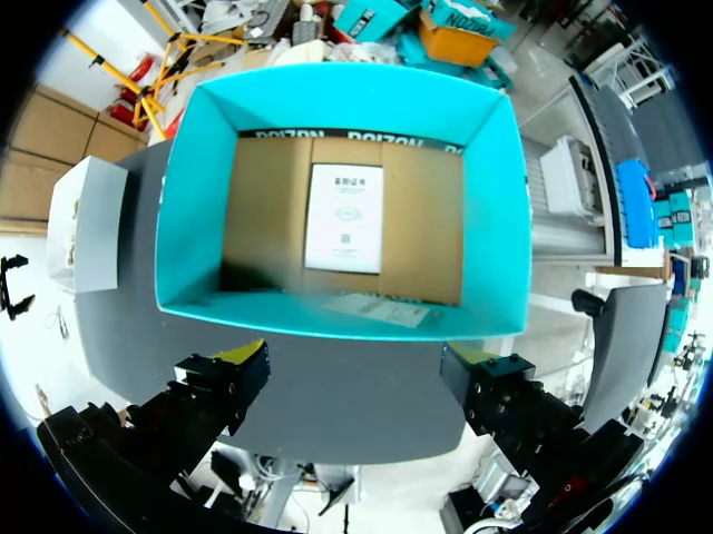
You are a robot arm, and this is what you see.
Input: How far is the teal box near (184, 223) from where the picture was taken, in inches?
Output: approx. 9.2 inches
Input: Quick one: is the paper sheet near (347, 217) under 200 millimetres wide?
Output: yes
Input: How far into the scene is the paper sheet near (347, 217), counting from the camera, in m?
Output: approx. 0.345 metres
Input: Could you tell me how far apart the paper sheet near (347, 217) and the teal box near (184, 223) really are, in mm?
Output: approx. 229 millimetres
